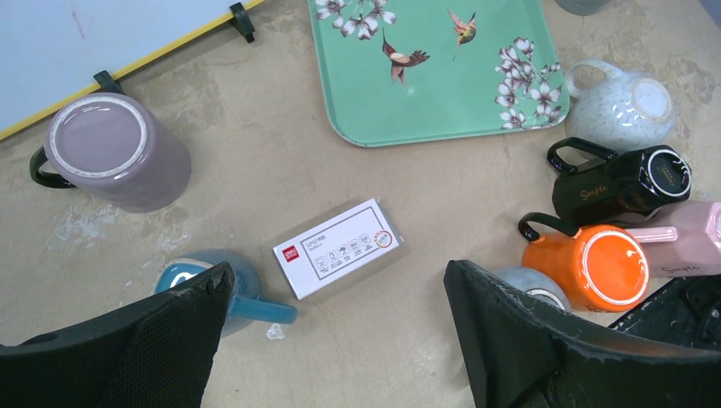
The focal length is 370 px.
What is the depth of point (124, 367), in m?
0.081
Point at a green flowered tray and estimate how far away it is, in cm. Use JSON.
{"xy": [441, 71], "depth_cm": 45.1}
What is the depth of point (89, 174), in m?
0.282
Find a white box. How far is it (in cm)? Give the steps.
Location: (354, 238)
Edge pixels: (285, 274), (387, 221)
Size in the image = √((387 - 285)² + (274 - 221)²) = 115 px
Actual size ≈ 11.0 cm
Distance from the camera = focal length × actual size / size in the image = 370 × 11.0 / 115 = 35.4 cm
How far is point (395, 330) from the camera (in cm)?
37.8
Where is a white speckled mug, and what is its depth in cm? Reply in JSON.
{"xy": [621, 116], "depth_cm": 39.0}
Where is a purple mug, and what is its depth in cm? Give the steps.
Location: (116, 156)
Edge pixels: (101, 197), (131, 99)
Size in the image = √((131 - 101)² + (197 - 99)²) = 102 px
Actual size ≈ 8.5 cm
Distance from the camera = focal length × actual size / size in the image = 370 × 8.5 / 102 = 30.8 cm
